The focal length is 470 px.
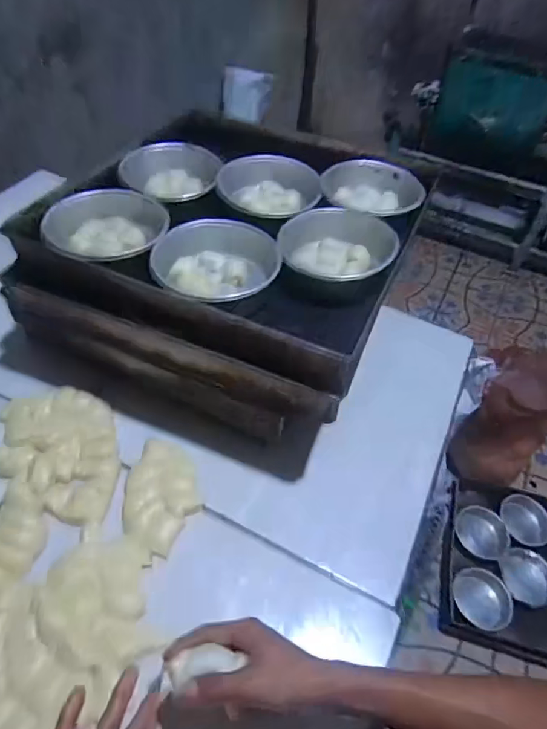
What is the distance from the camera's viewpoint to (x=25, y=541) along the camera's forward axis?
557mm

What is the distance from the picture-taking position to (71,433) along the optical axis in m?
0.65

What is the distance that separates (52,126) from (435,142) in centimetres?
176.3

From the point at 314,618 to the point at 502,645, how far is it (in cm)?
109.8

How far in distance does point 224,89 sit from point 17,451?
2.06 metres

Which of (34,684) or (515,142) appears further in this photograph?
(515,142)

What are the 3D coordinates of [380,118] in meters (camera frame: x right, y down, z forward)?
(0.546, -1.253, 2.398)

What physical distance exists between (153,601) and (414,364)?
1.688 feet

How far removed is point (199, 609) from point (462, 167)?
2.46 m

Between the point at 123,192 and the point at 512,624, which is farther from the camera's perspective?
the point at 512,624

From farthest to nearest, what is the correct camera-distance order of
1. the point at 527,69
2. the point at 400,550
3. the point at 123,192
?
the point at 527,69, the point at 123,192, the point at 400,550

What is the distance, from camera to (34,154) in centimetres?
145.1

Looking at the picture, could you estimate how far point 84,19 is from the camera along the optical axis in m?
1.44

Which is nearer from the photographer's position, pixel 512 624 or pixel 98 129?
pixel 512 624

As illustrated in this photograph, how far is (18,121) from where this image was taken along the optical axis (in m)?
1.36

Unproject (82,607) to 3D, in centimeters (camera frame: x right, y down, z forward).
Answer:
(-20.9, 26.6, 51.6)

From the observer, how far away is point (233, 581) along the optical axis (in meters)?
0.57

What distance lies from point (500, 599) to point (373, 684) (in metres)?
1.20

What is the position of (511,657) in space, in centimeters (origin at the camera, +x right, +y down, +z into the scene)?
(66.3, 81.8, 131.4)

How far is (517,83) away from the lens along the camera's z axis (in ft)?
6.74

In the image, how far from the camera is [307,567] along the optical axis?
58.3cm

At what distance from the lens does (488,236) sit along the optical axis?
2456 mm

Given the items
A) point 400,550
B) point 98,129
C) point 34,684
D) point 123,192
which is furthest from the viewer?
point 98,129
